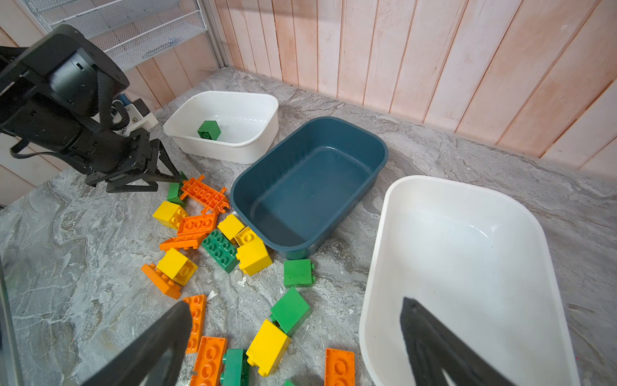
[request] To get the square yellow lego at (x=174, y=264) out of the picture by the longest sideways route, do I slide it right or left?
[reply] right
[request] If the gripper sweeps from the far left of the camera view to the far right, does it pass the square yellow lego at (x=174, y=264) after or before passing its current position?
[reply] before
